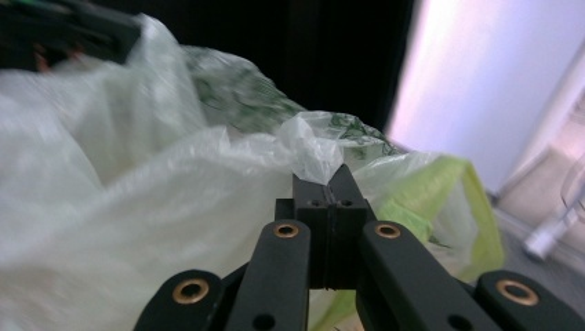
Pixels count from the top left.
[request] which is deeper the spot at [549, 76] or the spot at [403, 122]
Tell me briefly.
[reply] The spot at [403, 122].
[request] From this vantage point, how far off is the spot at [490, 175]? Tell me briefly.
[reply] Roughly 1.62 metres.
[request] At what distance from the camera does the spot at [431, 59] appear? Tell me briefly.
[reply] Around 1.65 metres.
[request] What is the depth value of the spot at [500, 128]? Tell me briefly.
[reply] Estimated at 1.51 metres.
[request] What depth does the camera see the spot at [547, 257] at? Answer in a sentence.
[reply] I'd say 1.37 metres.
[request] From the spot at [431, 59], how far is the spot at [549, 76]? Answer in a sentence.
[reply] My estimate is 0.54 metres.
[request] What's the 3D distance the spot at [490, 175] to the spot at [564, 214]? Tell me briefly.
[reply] Approximately 0.36 metres.
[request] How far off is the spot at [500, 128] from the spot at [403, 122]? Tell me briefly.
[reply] Roughly 0.53 metres in a straight line.
